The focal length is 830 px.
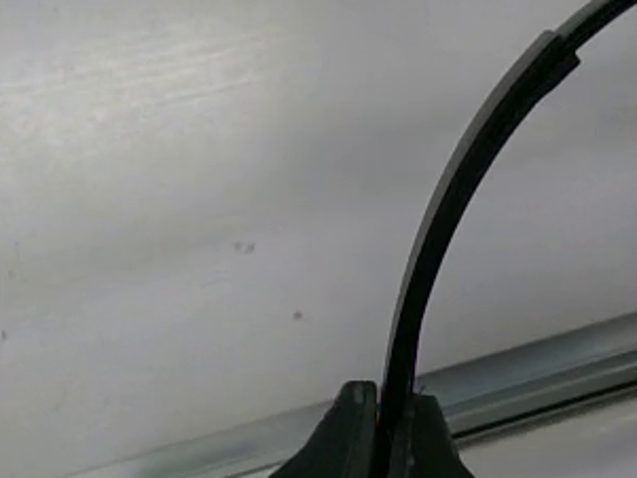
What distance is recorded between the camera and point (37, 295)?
15.30 inches

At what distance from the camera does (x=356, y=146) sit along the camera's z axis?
38.4cm

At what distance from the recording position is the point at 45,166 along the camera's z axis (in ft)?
1.248

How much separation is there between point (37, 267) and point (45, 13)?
108 mm

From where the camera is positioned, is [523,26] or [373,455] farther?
[523,26]

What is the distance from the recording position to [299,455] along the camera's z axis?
10.8cm

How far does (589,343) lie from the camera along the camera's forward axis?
40.2 cm

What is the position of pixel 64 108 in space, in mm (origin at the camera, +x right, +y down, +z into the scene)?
(-107, -55, 377)

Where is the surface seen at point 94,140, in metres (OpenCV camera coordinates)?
(-0.096, -0.042, 0.380)

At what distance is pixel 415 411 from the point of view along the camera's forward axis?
0.125m

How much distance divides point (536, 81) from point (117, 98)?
0.288 meters

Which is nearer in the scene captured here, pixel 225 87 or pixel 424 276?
pixel 424 276

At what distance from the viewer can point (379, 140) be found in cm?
38.4

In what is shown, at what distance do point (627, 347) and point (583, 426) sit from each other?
1.80 inches

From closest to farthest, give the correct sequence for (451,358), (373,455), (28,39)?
(373,455)
(28,39)
(451,358)

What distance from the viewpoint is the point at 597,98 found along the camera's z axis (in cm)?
38.4

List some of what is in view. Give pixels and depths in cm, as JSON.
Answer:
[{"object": "thin headband", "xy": [458, 189], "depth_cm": 12.0}]

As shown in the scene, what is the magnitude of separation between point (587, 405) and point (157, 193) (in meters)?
0.233
